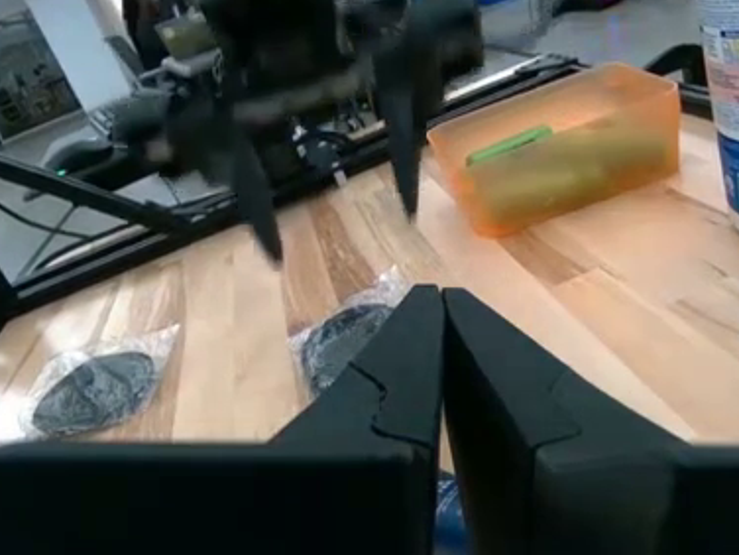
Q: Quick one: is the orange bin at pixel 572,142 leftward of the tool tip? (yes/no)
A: No
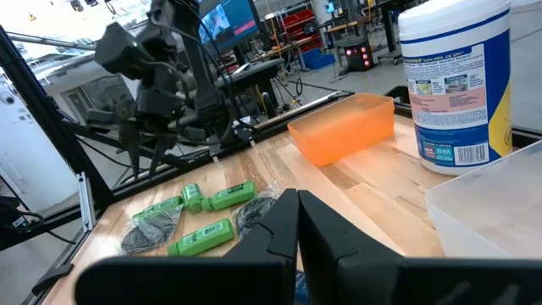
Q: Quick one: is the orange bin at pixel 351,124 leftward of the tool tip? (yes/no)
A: No
